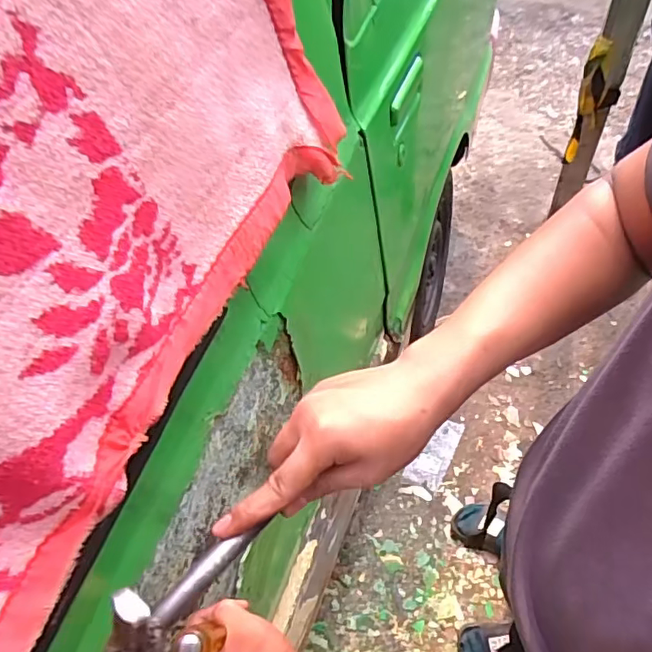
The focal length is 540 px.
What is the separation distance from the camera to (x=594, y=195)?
37.0cm

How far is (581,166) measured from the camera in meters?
1.49

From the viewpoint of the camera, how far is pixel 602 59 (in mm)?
1196

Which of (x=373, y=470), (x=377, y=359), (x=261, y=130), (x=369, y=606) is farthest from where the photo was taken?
(x=369, y=606)

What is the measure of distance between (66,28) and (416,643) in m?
1.25

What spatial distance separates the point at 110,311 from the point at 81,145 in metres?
0.09

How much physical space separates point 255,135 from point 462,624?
114.8 centimetres

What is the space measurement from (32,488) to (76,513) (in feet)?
0.10

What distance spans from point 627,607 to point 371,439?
0.541 ft

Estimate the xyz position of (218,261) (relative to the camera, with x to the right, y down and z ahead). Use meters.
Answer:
(-0.069, -0.041, 0.418)

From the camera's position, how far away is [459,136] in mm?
1282

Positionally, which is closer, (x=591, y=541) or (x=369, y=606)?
(x=591, y=541)

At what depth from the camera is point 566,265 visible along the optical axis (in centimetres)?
35.3

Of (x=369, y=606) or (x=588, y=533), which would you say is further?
(x=369, y=606)

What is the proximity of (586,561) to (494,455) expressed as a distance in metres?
1.14

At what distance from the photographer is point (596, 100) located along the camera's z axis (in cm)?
128.3

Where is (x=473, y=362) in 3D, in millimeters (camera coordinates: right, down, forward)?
(100, 26, 342)

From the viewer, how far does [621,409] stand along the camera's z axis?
24.9 cm

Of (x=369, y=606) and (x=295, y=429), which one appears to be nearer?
(x=295, y=429)

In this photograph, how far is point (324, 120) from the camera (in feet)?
1.68

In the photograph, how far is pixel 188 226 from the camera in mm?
397

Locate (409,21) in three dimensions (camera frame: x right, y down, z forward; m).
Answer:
(0.122, -0.387, 0.748)

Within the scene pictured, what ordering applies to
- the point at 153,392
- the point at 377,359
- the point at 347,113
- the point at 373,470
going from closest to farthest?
the point at 373,470
the point at 153,392
the point at 347,113
the point at 377,359
